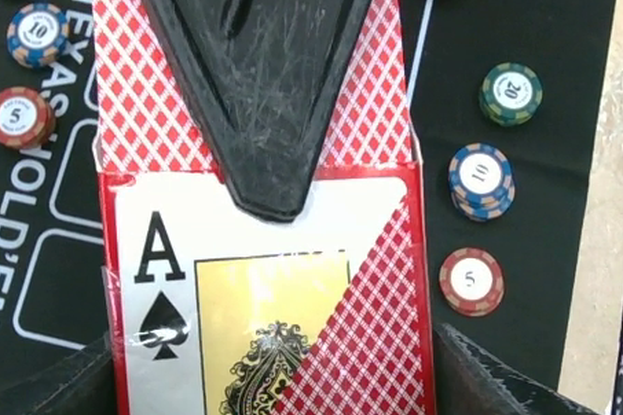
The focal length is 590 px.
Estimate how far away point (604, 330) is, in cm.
37.7
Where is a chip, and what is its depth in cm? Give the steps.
Pixel: (472, 281)
Endpoints: (471, 248), (471, 316)
Apparent size = 316 - 248 = 68 px
Physical size ≈ 4.3 cm
Depth = focal length · physical size / apparent size = 590 · 4.3 / 68 = 37.3 cm
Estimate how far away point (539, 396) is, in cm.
9.9
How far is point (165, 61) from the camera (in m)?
0.114
